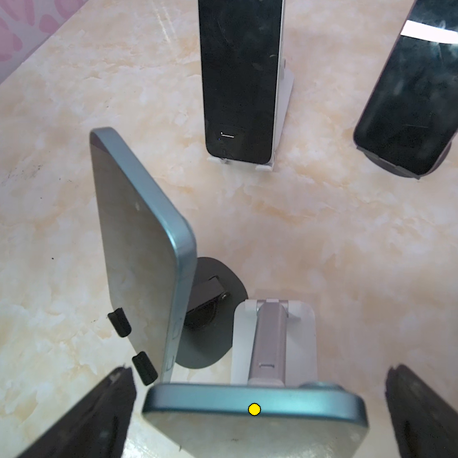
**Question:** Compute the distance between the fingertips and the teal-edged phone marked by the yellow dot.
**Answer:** 1.2cm

